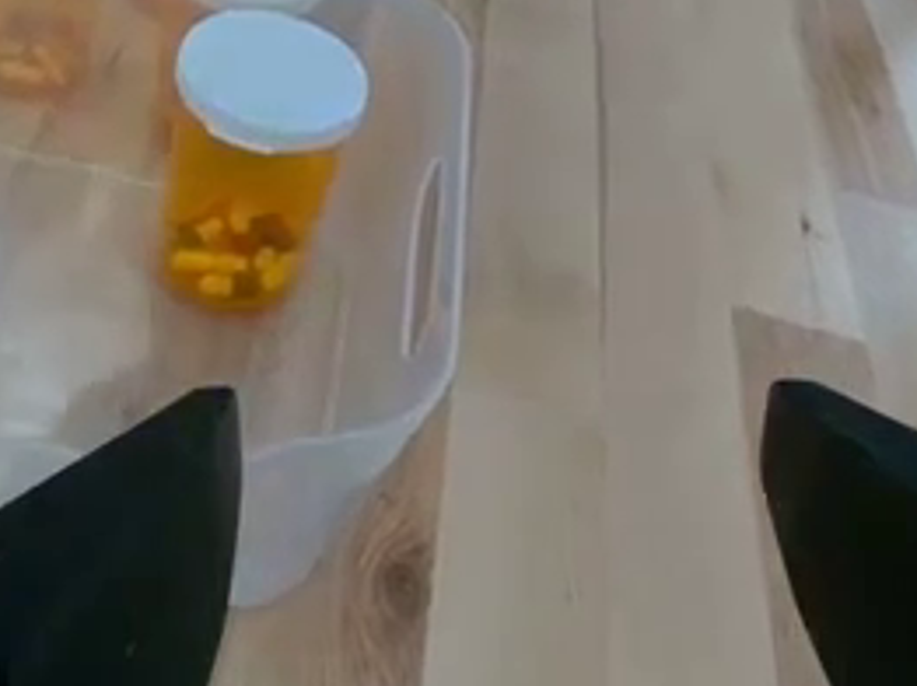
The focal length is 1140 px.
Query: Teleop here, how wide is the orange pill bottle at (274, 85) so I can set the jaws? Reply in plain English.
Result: Edge to edge, the orange pill bottle at (274, 85) spans 1.6 inches.
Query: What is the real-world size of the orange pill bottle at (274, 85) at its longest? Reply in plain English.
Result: Measured end to end, the orange pill bottle at (274, 85) is approximately 3.0 inches.
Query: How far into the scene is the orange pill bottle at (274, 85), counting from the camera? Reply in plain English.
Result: The orange pill bottle at (274, 85) lies at roughly 10.3 inches from the camera.
